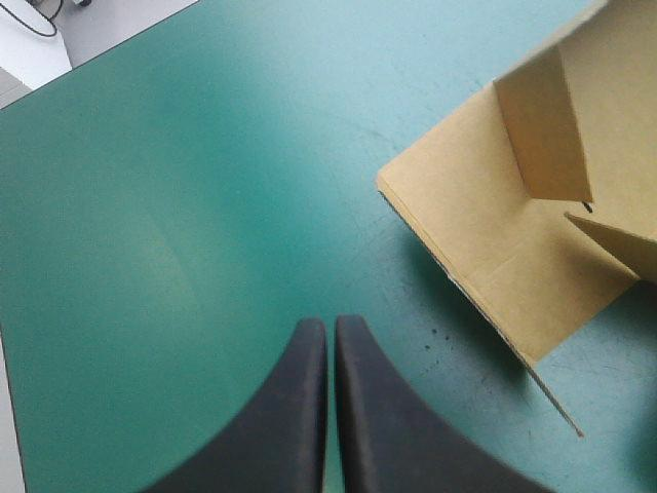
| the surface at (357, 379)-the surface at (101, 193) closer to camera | The surface at (357, 379). |
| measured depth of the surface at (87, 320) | 472 millimetres. |
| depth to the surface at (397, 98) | 469 millimetres. |
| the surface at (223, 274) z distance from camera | 455 millimetres. |
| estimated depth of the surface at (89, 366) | 457 millimetres. |
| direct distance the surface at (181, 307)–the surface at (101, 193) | 156 millimetres. |
